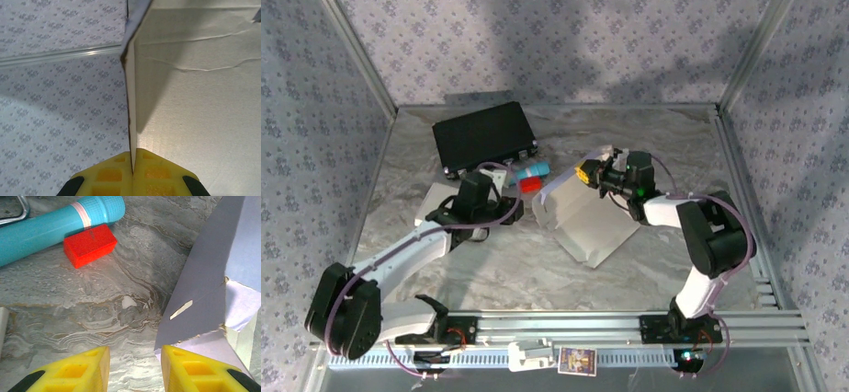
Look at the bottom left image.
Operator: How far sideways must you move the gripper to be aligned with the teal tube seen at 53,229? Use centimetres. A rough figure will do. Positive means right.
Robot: -9
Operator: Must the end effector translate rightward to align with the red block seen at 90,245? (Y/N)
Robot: N
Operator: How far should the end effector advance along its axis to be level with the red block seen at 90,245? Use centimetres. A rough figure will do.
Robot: 13
